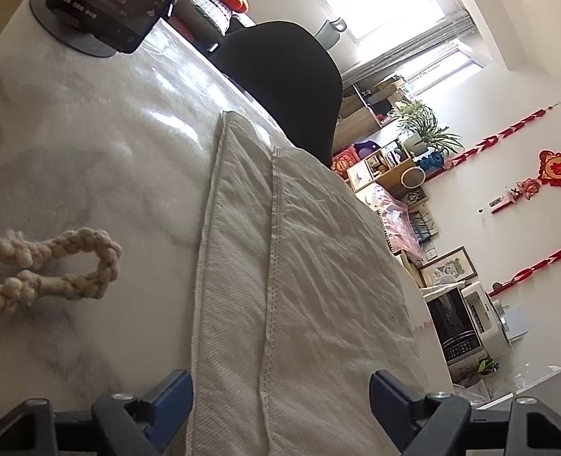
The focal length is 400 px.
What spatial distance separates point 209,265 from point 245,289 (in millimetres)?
31

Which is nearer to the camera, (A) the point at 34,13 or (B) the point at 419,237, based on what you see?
(A) the point at 34,13

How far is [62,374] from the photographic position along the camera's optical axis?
0.119 m

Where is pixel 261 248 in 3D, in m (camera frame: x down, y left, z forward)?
(0.015, 0.014, 0.296)

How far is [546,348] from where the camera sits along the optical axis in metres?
1.964

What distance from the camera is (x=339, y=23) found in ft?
14.147

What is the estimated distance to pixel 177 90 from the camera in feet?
1.083

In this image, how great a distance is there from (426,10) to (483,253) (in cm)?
348.3

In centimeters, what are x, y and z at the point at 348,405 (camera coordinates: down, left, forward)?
(12.4, -4.9, 25.9)

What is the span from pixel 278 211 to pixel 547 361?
2388 mm

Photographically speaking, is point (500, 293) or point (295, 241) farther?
point (500, 293)

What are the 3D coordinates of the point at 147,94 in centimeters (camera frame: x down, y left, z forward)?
(-10.5, 10.1, 28.2)

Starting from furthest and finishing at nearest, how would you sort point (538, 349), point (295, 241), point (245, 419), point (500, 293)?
1. point (500, 293)
2. point (538, 349)
3. point (295, 241)
4. point (245, 419)

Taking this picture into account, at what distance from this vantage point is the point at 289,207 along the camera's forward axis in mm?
348

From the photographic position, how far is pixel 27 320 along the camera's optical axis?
0.118 metres

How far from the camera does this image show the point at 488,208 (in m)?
2.880

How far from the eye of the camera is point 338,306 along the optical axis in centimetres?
32.7

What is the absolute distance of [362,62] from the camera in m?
4.824

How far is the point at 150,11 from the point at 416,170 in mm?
3517

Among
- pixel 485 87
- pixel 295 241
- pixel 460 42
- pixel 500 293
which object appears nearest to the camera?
pixel 295 241

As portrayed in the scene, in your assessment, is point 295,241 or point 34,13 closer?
point 34,13

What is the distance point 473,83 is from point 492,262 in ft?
7.759

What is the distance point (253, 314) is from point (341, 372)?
0.303 feet
